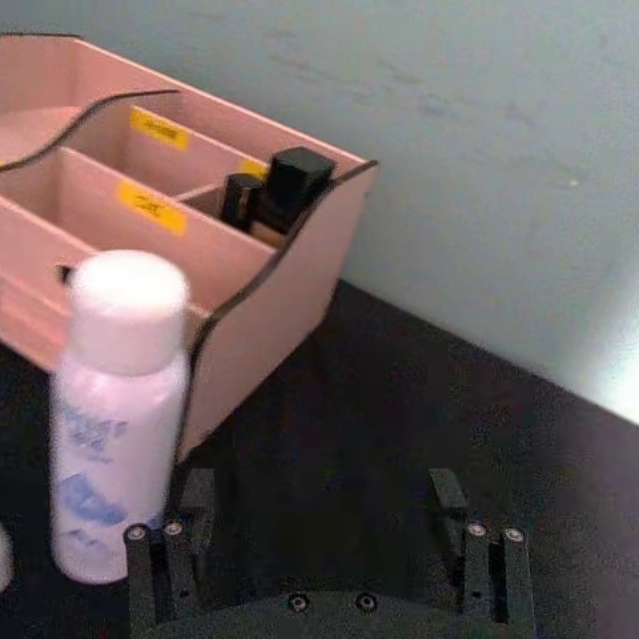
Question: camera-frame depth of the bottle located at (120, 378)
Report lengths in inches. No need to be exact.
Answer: Roughly 6 inches

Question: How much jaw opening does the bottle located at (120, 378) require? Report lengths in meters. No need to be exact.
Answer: Roughly 0.04 meters

